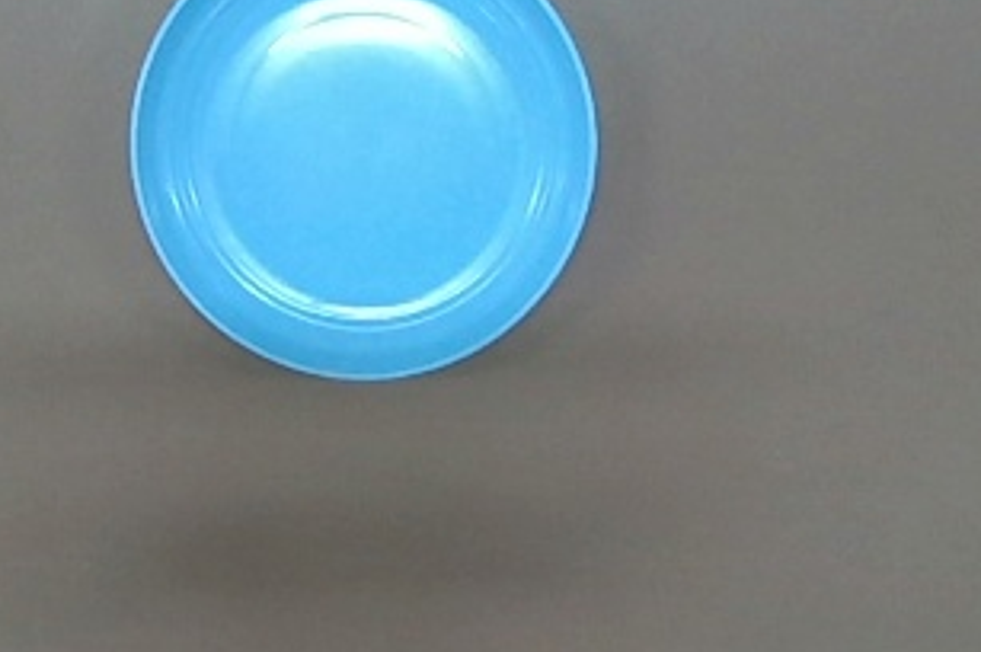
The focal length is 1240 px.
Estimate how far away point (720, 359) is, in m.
0.57
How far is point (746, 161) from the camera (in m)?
0.55
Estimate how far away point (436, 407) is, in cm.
57.7
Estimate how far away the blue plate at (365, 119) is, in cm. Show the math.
Real span ≈ 19.6 cm
Edges: (132, 145), (595, 145)
Span in the image = 595 - 132 = 463 px
Distance = focal length × real span / span in the image = 1240 × 19.6 / 463 = 52.5 cm
